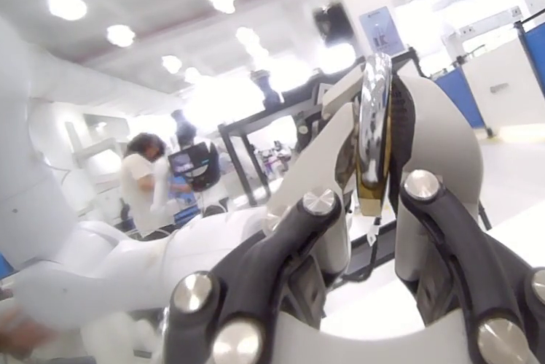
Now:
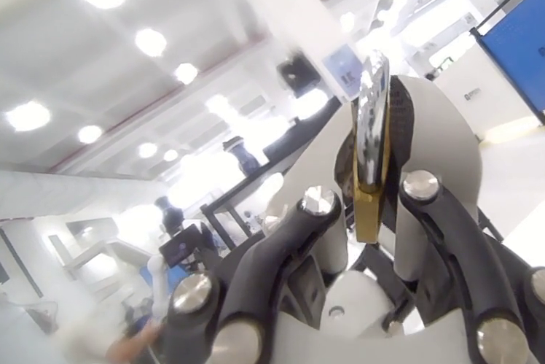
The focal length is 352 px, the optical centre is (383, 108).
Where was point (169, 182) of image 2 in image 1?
[186, 99]
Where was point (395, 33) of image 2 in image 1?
[437, 8]
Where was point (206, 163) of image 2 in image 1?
[224, 88]
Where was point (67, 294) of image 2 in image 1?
[71, 178]
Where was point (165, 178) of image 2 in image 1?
[183, 95]
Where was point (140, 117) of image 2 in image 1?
[172, 29]
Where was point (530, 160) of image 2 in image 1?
[537, 166]
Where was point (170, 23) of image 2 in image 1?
out of view
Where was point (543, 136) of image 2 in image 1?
out of view
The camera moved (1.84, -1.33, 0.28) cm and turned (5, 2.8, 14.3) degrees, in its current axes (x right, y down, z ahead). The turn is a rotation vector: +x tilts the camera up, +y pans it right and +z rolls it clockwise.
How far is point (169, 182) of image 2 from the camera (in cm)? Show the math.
Same point in image 1: (186, 99)
Lens distortion: small
Corrected for the turn = (186, 99) rotated by (-5, -2.8, -14.3) degrees = (169, 183)
Shift in y = 183 - 182 = 1 px, too small to triangulate
Depth by eye ~ 637.2 cm
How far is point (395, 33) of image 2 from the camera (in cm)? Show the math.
Same point in image 1: (437, 8)
Lens distortion: small
Corrected for the turn = (437, 8) rotated by (-5, -2.8, -14.3) degrees = (397, 33)
Shift in x = 397 - 395 = 2 px, too small to triangulate
Depth by eye ~ 656.3 cm
